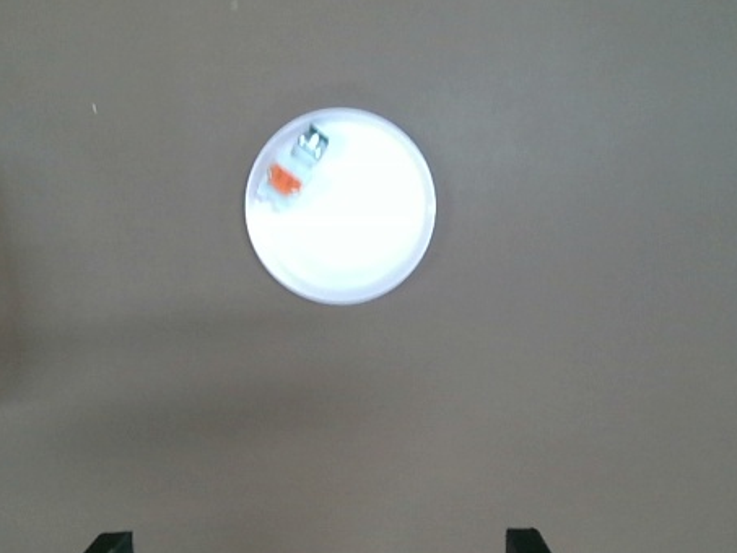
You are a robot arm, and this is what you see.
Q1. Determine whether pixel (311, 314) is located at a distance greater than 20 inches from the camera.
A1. Yes

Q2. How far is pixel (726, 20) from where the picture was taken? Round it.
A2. Looks like 62 centimeters.

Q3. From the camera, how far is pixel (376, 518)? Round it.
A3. Depth: 66 centimeters.

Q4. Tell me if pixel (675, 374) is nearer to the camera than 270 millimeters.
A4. No

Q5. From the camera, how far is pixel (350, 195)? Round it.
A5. Maybe 62 centimeters.

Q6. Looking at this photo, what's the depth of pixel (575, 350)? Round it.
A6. Somewhere near 65 centimeters.

